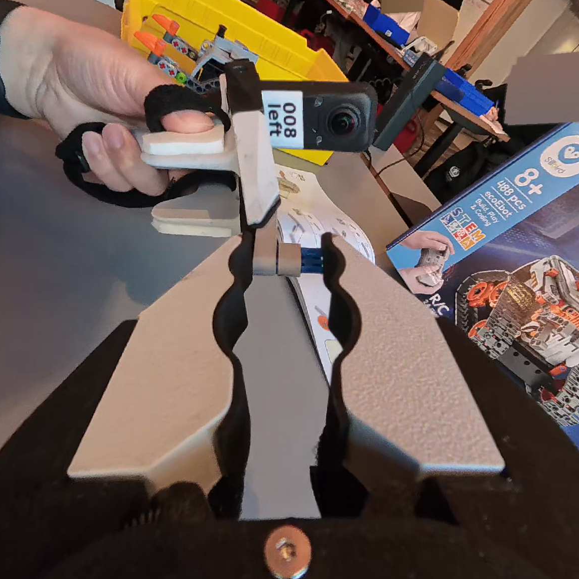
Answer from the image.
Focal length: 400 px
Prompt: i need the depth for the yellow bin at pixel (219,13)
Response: 0.558 m

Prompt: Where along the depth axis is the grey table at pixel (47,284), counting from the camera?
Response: 0.241 m

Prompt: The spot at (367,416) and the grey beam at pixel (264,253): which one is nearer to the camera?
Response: the spot at (367,416)

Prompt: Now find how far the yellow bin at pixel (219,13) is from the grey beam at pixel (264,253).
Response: 0.573 m

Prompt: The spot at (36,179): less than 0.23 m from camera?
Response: no

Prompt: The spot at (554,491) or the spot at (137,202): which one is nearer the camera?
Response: the spot at (554,491)

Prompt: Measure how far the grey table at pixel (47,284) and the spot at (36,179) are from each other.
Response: 0.098 m

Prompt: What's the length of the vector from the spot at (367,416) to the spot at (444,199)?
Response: 2.923 m

